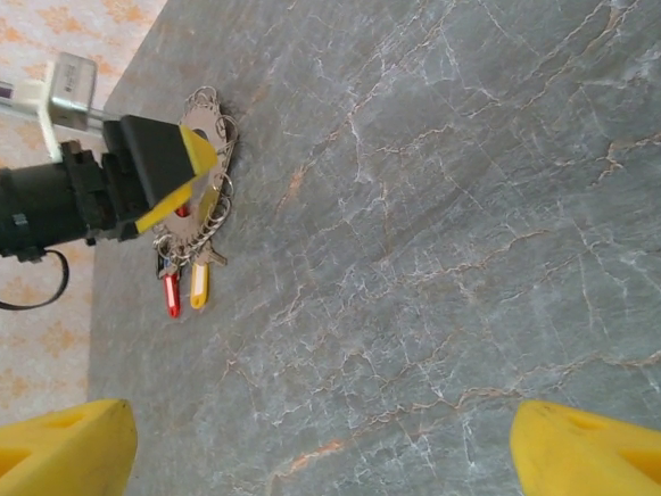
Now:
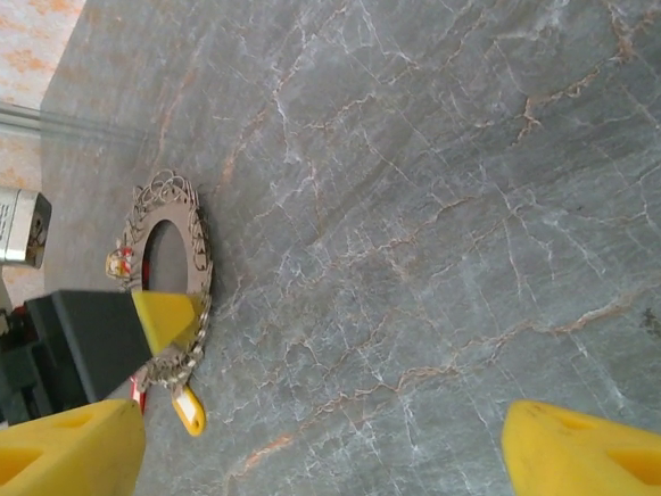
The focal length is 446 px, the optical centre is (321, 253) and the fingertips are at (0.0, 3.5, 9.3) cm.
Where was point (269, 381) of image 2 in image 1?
[323, 388]
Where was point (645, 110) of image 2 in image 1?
out of view
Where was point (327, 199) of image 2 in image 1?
[396, 220]
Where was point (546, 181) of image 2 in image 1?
[625, 222]
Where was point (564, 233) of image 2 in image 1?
[641, 272]
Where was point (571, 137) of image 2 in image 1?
[654, 182]
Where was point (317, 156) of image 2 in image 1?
[390, 178]
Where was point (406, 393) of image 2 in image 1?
[466, 410]
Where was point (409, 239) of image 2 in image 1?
[479, 264]
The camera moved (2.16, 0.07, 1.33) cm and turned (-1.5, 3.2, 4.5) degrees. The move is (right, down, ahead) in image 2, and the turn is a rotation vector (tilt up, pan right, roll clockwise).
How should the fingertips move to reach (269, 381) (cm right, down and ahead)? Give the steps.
In image 1: (323, 388)
Lens distortion: small
Corrected for the turn = (323, 388) rotated by (1.5, -3.2, -4.5) degrees = (308, 376)
Disparity in x = 308 − 269 = 39 px
Pixels from centre = 308 − 321 = -13 px
Depth = (focal length × move right − pixels from centre × move ahead) ÷ disparity = (446 × 2.16 − (-13) × 1.33) ÷ 39 = (963.36 − (-17.29)) ÷ 39 = 980.65 ÷ 39 = 25.1 cm
Right of the camera = (x − centre x) × depth ÷ focal length = (269 − 321) × 25.1 ÷ 446 = -2.9 cm
Down from the camera = (y − centre y) × depth ÷ focal length = (381 − 253) × 25.1 ÷ 446 = 7.2 cm
Offset = (right, down, depth) − fingertips = (-2.9, 7.2, 25.1) − (0.0, 3.5, 9.3) = (-2.9, 3.7, 15.8) cm
Between the fingers? no
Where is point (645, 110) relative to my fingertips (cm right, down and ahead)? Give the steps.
In image 1: out of view, so can't triangulate
Depth by eye ≈ 12.5 cm
Right of the camera = (x − centre x) × depth ÷ focal length = (645 − 321) × 12.5 ÷ 446 = 9.1 cm
Down from the camera = (y − centre y) × depth ÷ focal length = (110 − 253) × 12.5 ÷ 446 = -4.0 cm
Offset = (right, down, depth) − fingertips = (9.1, -4.0, 12.5) − (0.0, 3.5, 9.3) = (9.1, -7.5, 3.2) cm
Between the fingers? no
